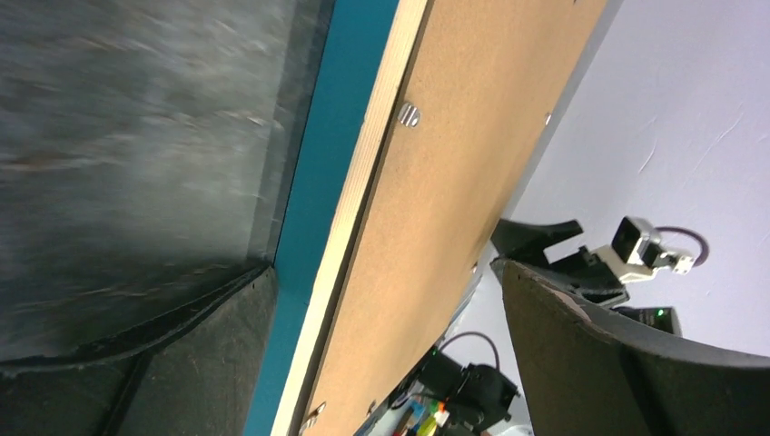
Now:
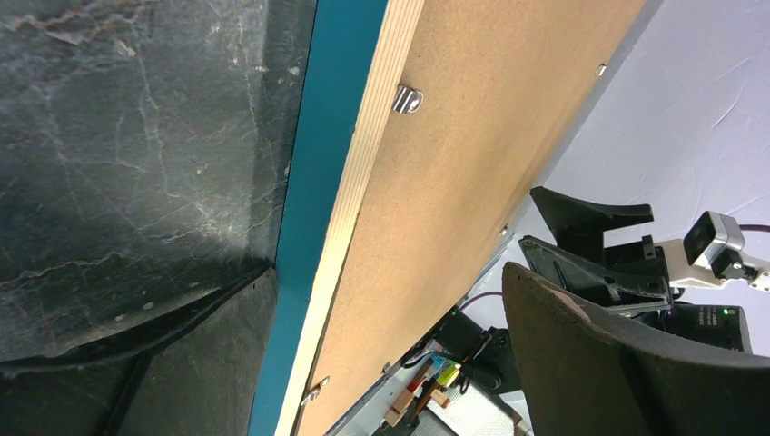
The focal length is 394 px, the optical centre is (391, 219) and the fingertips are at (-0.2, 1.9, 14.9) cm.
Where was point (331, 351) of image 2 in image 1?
[330, 371]
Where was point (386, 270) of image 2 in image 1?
[382, 285]
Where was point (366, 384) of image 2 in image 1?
[355, 424]
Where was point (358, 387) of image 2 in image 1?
[348, 425]
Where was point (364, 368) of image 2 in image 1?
[355, 401]
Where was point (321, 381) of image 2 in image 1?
[318, 407]
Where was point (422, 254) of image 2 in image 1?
[411, 275]
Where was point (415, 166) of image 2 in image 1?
[411, 180]
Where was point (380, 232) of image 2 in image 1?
[381, 241]
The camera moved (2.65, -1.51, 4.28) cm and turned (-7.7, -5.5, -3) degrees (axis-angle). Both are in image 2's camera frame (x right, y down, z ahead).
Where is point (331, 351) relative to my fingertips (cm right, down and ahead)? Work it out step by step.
Same point in image 1: (330, 371)
Lens distortion: small
With the camera's turn undone = (330, 371) rotated by (7.7, 5.5, 3) degrees = (364, 309)
Shift in y = 309 − 351 = -42 px
Pixels from centre = 309 − 219 = 90 px
Depth = (focal length × move down − pixels from centre × move ahead) / shift = (394 × (-1.51) − 90 × 4.28) / (-42) = (-594.94 − 385.2) / (-42) = -980.14 / (-42) = 23.3 cm
Right of the camera = (x − centre x) × depth / focal length = (331 − 391) × 23.3 / 394 = -3.5 cm
Down from the camera = (y − centre y) × depth / focal length = (351 − 219) × 23.3 / 394 = 7.8 cm
From the fingertips = (right, down, depth) − fingertips = (-3.5, 7.8, 23.3) − (-0.2, 1.9, 14.9) = (-3.3, 5.9, 8.4) cm
Between the fingers? no
